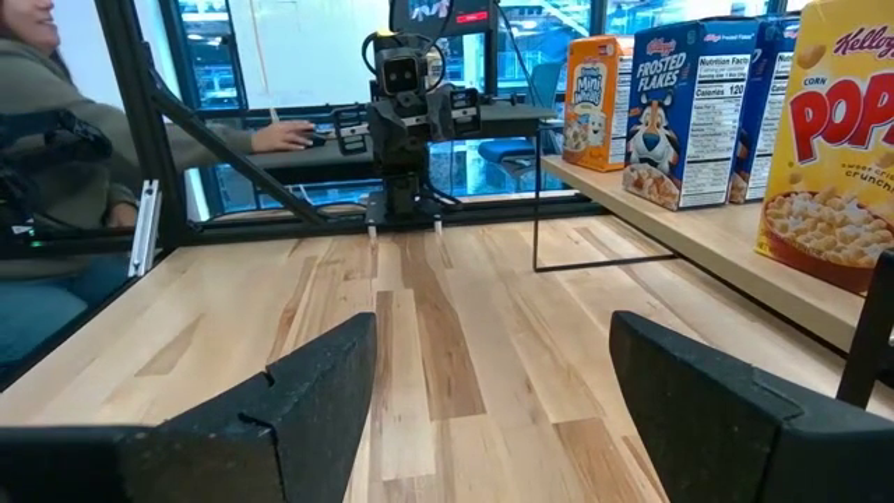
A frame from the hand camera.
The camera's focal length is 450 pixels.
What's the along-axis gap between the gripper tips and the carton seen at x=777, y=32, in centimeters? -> 22.2 cm along the approach axis.
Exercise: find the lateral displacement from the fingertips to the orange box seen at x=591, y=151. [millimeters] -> Looks like 125 mm right.
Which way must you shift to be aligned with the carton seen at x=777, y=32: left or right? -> Right, that's it.
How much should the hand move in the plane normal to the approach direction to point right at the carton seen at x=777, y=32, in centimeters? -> Move 19.4 cm right and 8.6 cm up.
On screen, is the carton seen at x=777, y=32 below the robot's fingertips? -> No.
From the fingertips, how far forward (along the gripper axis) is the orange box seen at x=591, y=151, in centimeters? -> About 36.5 cm.
